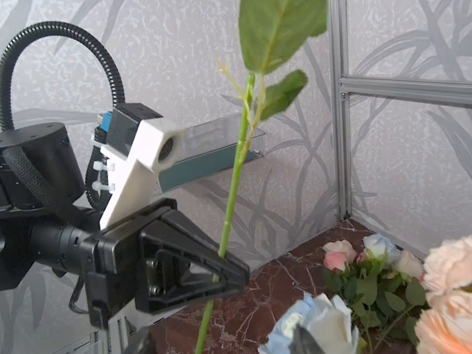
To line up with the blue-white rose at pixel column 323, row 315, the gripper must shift right.
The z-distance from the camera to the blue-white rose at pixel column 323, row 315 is 18.7 cm.
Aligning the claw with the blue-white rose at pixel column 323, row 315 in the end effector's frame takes 7.1 cm to the right and 7.3 cm down.
